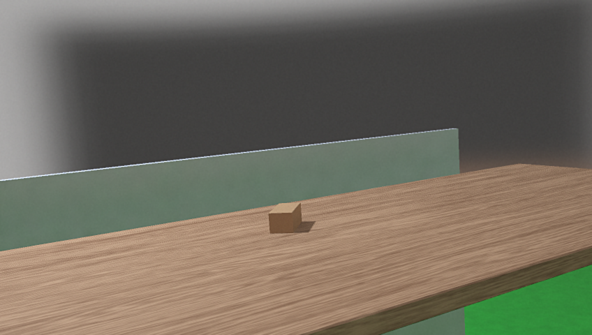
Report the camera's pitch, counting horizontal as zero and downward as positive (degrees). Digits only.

7

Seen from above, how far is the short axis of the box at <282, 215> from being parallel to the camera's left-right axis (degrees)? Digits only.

11

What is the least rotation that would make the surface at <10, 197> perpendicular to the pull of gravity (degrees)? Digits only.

90

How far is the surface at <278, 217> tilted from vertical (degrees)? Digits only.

0

